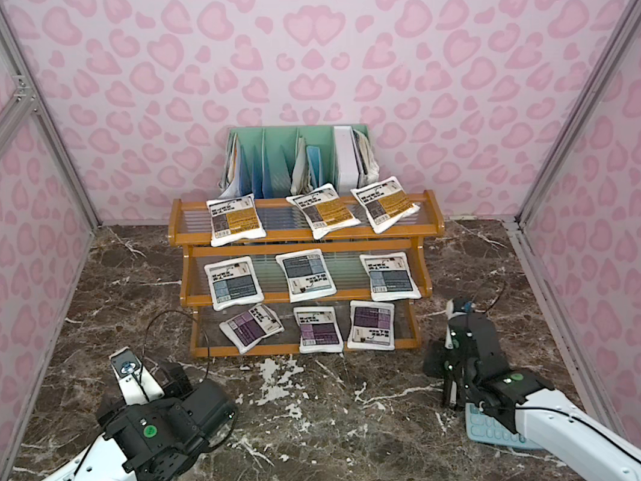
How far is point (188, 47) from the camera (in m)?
0.92
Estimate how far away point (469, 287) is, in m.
1.10
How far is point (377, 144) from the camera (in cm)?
110.4
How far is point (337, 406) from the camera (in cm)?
90.7
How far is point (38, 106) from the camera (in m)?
0.97
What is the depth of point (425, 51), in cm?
93.5
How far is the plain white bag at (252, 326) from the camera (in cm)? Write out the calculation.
Opposite edges: (230, 338), (275, 313)
Physical span ≈ 11.4 cm
Span in the image = √((275 − 230)² + (338 − 313)²) = 51 px
Focal length ≈ 450 px
Depth = focal length × physical span ÷ span in the image = 450 × 11.4 ÷ 51 = 100.6 cm
